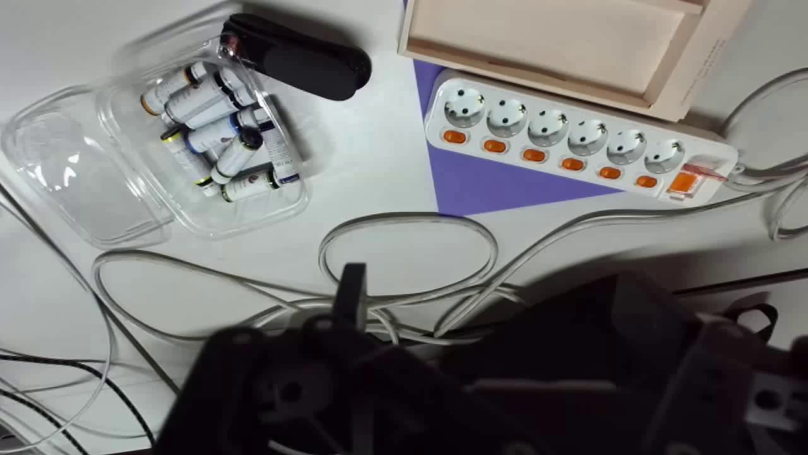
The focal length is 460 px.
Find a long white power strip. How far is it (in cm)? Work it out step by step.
Pixel: (500, 122)
Edge pixels: (430, 105), (727, 176)
Apparent size = √((727 - 430)² + (176 - 105)²) = 305 px
Real size ≈ 31.8 cm
Depth = focal length × real size / apparent size = 460 × 31.8 / 305 = 48.0 cm
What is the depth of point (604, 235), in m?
0.58
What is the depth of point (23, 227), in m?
0.57
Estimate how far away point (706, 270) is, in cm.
61.2
